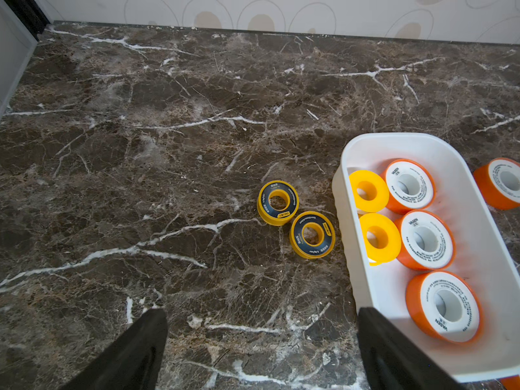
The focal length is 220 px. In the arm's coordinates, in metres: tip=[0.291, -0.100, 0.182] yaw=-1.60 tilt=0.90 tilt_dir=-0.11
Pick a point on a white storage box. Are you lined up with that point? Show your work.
White storage box: at (501, 352)
Spot straight below the gripper: (246, 307)
Gap right in the image ≈ 0.250 m
Gap up in the image ≈ -0.039 m
Image right, in the arm's axes = (cos(yaw), sin(yaw)) = (cos(-1.60), sin(-1.60)) = (-0.029, -1.000)
Image up, in the arm's axes = (-sin(yaw), cos(yaw)) = (1.000, -0.029)
Move = gap right × image right + gap up × image up = 0.250 × (-0.029, -1.000) + (-0.039) × (1.000, -0.029) = (-0.046, -0.249) m
Goal = tip + move = (0.291, -0.100) + (-0.046, -0.249) = (0.245, -0.349) m
Length of the move = √((-0.046)² + (-0.249)²) = 0.253 m
Lined up (within 0.02 m)? 0.253 ≥ 0.02, so no
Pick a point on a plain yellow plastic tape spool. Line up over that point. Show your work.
Plain yellow plastic tape spool: at (365, 180)
Spot straight below the gripper: (246, 307)
Gap right in the image ≈ 0.157 m
Gap up in the image ≈ 0.145 m
Image right, in the arm's axes = (cos(yaw), sin(yaw)) = (cos(-1.60), sin(-1.60)) = (-0.029, -1.000)
Image up, in the arm's axes = (-sin(yaw), cos(yaw)) = (1.000, -0.029)
Move = gap right × image right + gap up × image up = 0.157 × (-0.029, -1.000) + 0.145 × (1.000, -0.029) = (0.140, -0.161) m
Goal = tip + move = (0.291, -0.100) + (0.140, -0.161) = (0.431, -0.261) m
Length of the move = √(0.140² + (-0.161)²) = 0.213 m
Lined up before moving (within 0.02 m)? 0.213 ≥ 0.02, so no
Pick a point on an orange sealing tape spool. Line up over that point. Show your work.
Orange sealing tape spool: at (441, 301)
Spot straight below the gripper: (246, 307)
Gap right in the image ≈ 0.237 m
Gap up in the image ≈ 0.004 m
Image right, in the arm's axes = (cos(yaw), sin(yaw)) = (cos(-1.60), sin(-1.60)) = (-0.029, -1.000)
Image up, in the arm's axes = (-sin(yaw), cos(yaw)) = (1.000, -0.029)
Move = gap right × image right + gap up × image up = 0.237 × (-0.029, -1.000) + 0.004 × (1.000, -0.029) = (-0.003, -0.237) m
Goal = tip + move = (0.291, -0.100) + (-0.003, -0.237) = (0.288, -0.337) m
Length of the move = √((-0.003)² + (-0.237)²) = 0.237 m
Lined up before moving (within 0.02 m)? 0.237 ≥ 0.02, so no
